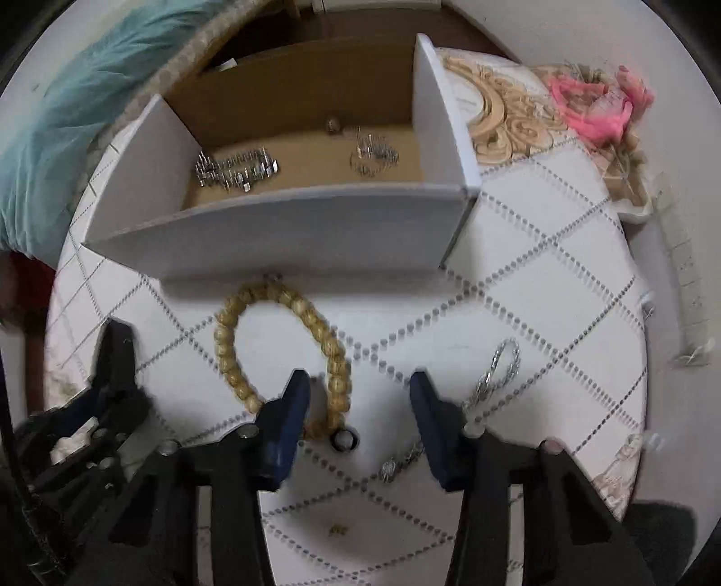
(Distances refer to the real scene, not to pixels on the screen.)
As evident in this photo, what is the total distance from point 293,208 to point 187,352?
117mm

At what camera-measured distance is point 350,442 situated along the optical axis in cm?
12.3

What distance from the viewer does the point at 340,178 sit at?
15.6cm

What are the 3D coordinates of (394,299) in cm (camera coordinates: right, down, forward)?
(1.8, -0.3, 13.8)

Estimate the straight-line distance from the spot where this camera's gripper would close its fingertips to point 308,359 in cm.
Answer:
2.8

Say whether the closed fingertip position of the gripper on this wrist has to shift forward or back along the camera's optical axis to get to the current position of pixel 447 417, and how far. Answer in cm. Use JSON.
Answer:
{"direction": "back", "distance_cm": 4.9}

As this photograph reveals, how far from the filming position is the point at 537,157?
15.3 centimetres

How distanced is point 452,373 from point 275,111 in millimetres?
195

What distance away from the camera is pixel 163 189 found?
0.141m

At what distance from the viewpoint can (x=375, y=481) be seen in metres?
0.118

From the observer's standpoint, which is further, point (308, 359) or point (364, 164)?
point (364, 164)

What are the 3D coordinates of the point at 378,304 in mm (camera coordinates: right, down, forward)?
(10, -1, 138)

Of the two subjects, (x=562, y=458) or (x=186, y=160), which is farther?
(x=186, y=160)

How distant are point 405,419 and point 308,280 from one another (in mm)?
86

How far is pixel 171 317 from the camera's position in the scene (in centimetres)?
14.8

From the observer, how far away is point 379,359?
5.20 inches

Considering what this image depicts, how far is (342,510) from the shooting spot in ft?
0.377

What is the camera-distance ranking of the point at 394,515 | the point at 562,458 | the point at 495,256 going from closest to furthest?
1. the point at 562,458
2. the point at 394,515
3. the point at 495,256

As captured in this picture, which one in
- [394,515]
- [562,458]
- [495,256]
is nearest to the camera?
[562,458]

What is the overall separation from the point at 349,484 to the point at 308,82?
0.228m

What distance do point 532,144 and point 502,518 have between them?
231 mm

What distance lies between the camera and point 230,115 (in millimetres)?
146

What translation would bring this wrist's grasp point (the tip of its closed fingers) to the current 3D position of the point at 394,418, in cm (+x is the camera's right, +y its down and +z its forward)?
(1.6, 1.7, -0.4)

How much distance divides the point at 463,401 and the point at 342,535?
97 millimetres

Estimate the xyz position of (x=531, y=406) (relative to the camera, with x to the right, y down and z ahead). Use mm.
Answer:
(90, 52, 119)

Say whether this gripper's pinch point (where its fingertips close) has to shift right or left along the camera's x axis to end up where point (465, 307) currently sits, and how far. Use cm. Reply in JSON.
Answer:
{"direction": "right", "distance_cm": 5.3}

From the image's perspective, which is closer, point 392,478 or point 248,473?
point 248,473
